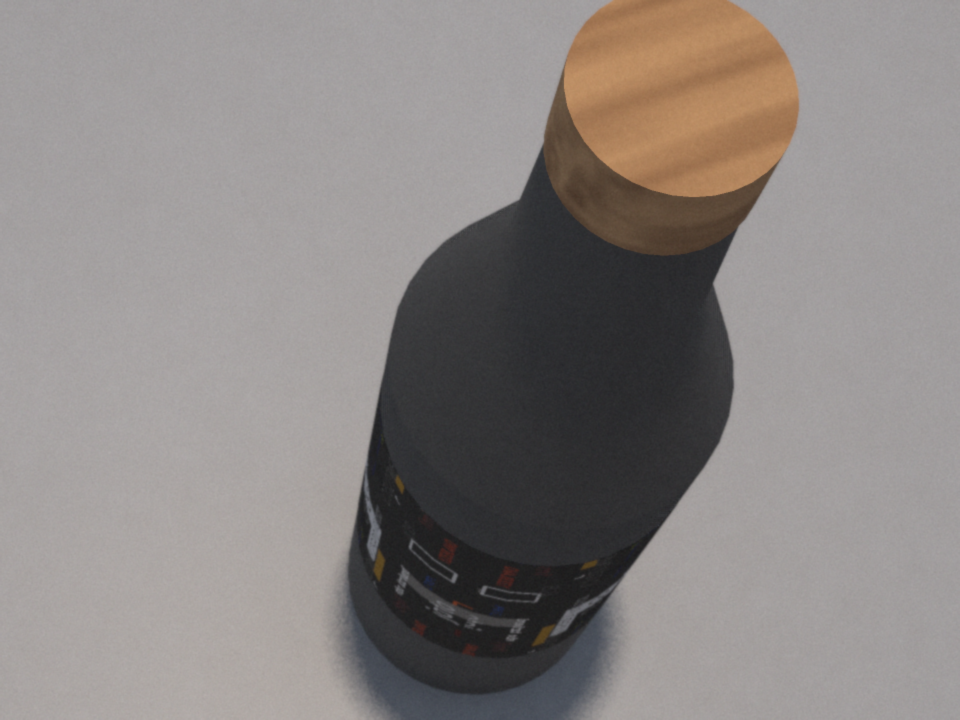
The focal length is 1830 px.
Input: What's the distance to the bottle @ (568, 352) from the camera position?
[A] 14 centimeters
[B] 27 centimeters
[C] 54 centimeters
[D] 7 centimeters
Output: B
Input: How far off is pixel (403, 480) from whoever took this picture?
[A] 66 centimeters
[B] 94 centimeters
[C] 46 centimeters
[D] 33 centimeters
Output: D
Input: Is pixel (133, 256) less than 90 centimeters from the camera?
[A] No
[B] Yes
Output: B
Input: At what distance from the camera does pixel (778, 618) appear?
[A] 88 centimeters
[B] 45 centimeters
[C] 63 centimeters
Output: B
Input: I'd like the distance from the camera to pixel (463, 326).
[A] 63 centimeters
[B] 29 centimeters
[C] 138 centimeters
Output: B
